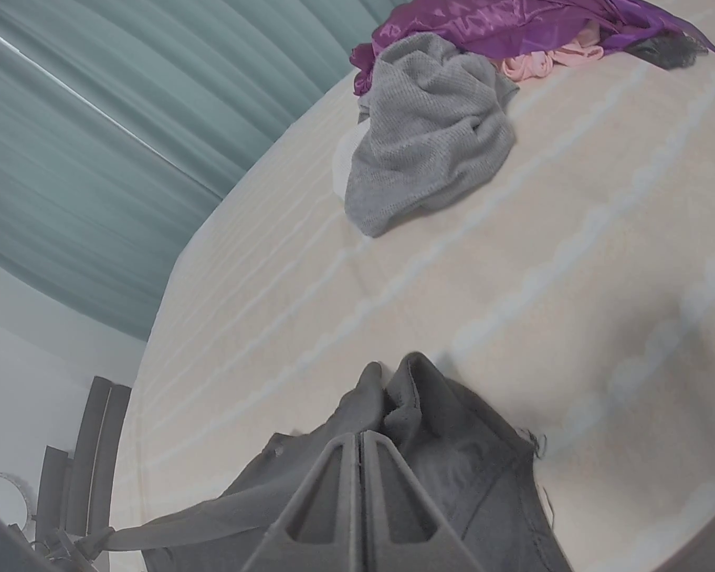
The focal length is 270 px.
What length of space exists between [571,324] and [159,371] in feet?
2.568

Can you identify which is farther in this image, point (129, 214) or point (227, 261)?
point (129, 214)

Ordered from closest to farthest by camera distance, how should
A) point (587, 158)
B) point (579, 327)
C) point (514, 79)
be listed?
point (579, 327) → point (587, 158) → point (514, 79)

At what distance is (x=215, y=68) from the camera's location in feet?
3.140

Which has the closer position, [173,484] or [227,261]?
[173,484]

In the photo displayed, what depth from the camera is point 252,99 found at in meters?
1.093

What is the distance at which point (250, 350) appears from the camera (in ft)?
1.074

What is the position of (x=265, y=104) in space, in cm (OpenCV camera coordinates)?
(-43.3, -86.6, 112.2)

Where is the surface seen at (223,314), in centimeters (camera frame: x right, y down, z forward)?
(-23.1, 4.8, 43.9)

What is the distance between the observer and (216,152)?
3.999 feet

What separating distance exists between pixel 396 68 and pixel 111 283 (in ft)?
7.591

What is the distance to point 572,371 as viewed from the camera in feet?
0.383

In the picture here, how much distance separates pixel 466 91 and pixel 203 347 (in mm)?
511

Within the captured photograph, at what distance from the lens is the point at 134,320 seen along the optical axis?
6.092 feet

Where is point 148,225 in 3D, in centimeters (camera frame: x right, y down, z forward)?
(-126.8, -38.2, 138.6)

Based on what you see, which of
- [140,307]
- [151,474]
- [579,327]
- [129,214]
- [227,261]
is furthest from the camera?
[140,307]

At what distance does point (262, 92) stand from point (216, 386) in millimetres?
1305

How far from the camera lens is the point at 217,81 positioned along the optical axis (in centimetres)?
99.9

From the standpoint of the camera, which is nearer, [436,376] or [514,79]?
[436,376]

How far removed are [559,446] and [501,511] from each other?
1.69 inches

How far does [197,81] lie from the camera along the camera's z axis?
97.2 cm

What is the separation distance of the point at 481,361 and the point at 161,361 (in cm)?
75.4

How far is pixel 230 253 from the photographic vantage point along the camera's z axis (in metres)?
0.587
